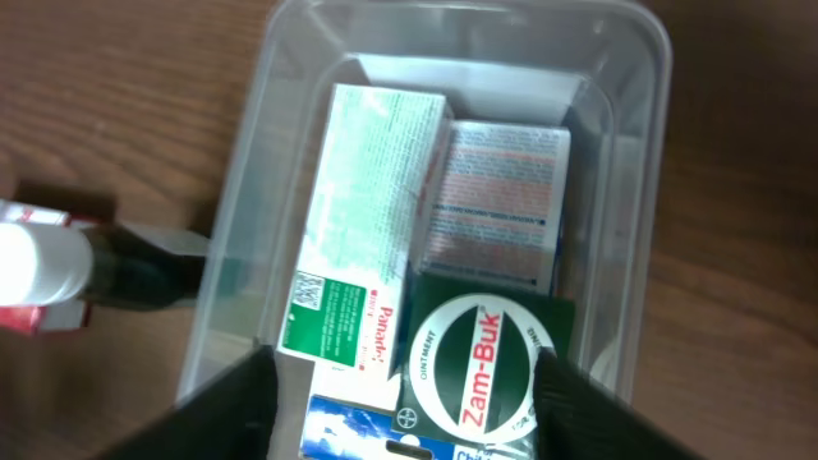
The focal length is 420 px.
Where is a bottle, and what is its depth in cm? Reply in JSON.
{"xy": [109, 263], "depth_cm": 16.2}
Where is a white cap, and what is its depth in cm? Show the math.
Pixel: (46, 254)
Edge pixels: (46, 225), (46, 304)
Size in the image = 304 − 225 = 79 px
Physical size ≈ 2.8 cm
Distance = focal length × physical size / size in the image = 420 × 2.8 / 79 = 14.9 cm
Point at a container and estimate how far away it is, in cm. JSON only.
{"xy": [546, 63], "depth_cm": 14.9}
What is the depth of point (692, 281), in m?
0.197
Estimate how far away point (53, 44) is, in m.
0.295
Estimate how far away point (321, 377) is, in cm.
17.2
